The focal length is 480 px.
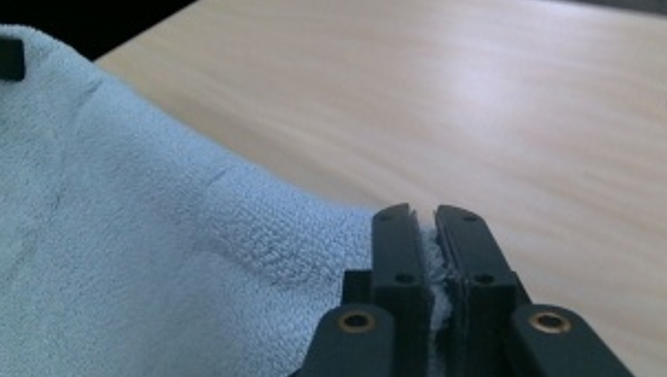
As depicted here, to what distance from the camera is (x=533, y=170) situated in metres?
0.274

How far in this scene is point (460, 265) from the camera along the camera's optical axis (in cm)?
8.5

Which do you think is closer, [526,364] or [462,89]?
[526,364]

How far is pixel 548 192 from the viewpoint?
260 mm

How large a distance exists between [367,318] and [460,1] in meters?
0.432

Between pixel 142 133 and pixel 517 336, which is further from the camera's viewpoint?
pixel 142 133

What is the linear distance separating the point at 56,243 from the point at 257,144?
155 millimetres

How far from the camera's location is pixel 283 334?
16.8cm

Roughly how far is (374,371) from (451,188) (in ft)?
0.771

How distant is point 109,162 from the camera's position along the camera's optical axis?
0.248m

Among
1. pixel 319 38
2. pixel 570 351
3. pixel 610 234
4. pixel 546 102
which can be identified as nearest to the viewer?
pixel 570 351

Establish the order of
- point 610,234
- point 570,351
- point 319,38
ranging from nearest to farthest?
point 570,351 < point 610,234 < point 319,38

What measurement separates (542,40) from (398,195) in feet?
0.603

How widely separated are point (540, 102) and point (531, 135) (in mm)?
34

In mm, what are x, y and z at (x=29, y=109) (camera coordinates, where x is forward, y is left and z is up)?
(281, 164, 43)

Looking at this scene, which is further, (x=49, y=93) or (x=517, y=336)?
(x=49, y=93)

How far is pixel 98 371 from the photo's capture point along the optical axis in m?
0.216

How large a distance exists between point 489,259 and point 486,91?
276mm

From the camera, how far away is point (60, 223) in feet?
0.836

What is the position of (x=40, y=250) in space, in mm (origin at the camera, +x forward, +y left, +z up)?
(257, 148, -32)

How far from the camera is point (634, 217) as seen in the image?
23.2cm

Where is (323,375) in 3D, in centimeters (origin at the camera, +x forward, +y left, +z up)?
(5.9, 0.1, -2.4)

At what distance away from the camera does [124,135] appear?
24.7 cm
